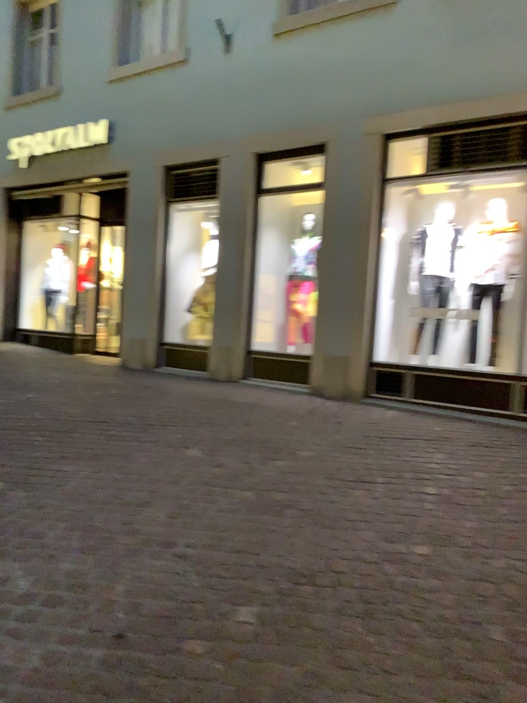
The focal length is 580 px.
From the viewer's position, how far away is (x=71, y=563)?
8.30ft

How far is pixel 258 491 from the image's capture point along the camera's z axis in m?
3.38

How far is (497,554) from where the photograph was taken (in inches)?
107

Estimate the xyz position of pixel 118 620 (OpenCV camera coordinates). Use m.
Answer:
(-0.53, 1.02, 2.13)

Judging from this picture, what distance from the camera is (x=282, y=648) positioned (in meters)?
2.01

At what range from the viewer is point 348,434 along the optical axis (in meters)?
4.55

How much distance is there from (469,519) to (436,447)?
1209 millimetres

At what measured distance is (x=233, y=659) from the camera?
195cm

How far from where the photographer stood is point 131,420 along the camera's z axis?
473 cm

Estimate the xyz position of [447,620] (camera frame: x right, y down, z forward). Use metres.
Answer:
(0.70, 1.05, 2.20)

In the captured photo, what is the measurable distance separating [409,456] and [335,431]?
74cm

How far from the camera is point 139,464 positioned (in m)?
3.76

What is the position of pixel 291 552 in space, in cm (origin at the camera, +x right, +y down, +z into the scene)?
(13, 96, 269)

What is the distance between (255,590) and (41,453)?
82.3 inches

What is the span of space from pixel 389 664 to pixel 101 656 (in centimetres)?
96

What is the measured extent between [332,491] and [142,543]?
118cm

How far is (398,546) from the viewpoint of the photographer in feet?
9.08
